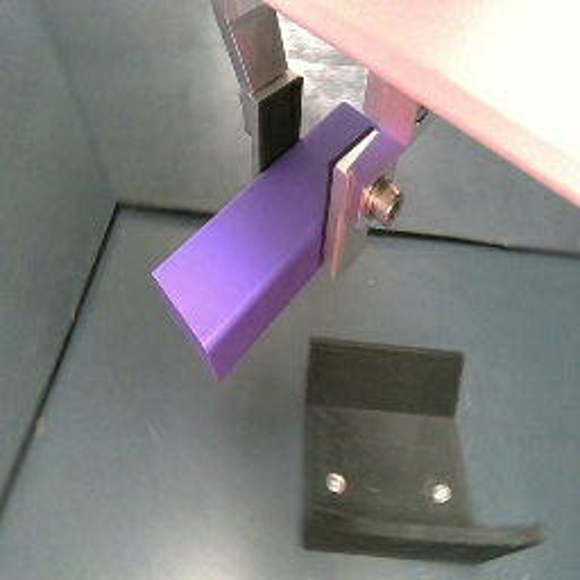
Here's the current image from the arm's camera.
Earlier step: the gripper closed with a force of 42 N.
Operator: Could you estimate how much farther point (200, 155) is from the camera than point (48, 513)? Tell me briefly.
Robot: Around 117mm deeper.
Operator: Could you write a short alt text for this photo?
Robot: A gripper holds a purple rectangular block above a grey surface, near a dark channel-shaped holder fixed down with two screws.
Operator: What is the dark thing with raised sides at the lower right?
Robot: A U-shaped holder or bracket
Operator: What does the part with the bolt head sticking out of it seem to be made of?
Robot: It seems to be made of bare, silvery metal.
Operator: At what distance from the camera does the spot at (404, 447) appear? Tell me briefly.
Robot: 268mm from the camera.
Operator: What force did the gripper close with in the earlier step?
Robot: The gripper closed with a force of 42 N.
